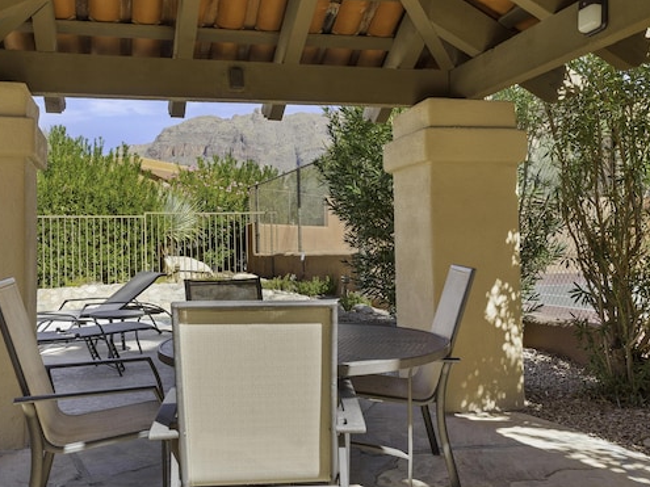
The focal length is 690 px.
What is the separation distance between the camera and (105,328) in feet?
19.0

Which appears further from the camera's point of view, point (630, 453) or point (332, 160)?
point (332, 160)

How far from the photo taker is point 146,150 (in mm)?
67033

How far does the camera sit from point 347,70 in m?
4.72

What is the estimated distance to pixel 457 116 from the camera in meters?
4.62

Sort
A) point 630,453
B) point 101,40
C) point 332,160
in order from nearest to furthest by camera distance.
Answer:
point 630,453 < point 101,40 < point 332,160

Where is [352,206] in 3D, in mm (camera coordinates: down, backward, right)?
(-395, -7385, 294)

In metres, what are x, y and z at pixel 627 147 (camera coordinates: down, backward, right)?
(-0.64, -4.67, 2.01)

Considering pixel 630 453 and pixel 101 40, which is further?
pixel 101 40

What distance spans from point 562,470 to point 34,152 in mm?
3312

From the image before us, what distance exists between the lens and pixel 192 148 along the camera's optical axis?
6629 centimetres

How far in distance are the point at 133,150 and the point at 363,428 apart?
219ft

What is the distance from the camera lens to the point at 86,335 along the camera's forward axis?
565 cm

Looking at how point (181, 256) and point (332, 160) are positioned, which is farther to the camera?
point (181, 256)

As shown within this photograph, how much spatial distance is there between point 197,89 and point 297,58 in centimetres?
70

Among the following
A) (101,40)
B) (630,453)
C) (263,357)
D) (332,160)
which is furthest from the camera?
(332,160)

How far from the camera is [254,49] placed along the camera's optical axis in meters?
4.83

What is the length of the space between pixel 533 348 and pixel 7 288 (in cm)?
554

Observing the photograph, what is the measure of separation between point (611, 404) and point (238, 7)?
367 cm

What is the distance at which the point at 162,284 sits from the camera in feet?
38.7

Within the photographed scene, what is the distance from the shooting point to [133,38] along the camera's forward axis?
15.2 ft

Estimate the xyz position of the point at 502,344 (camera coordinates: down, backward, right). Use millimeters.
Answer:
(684, -4719, 1198)

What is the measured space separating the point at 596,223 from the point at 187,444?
382cm
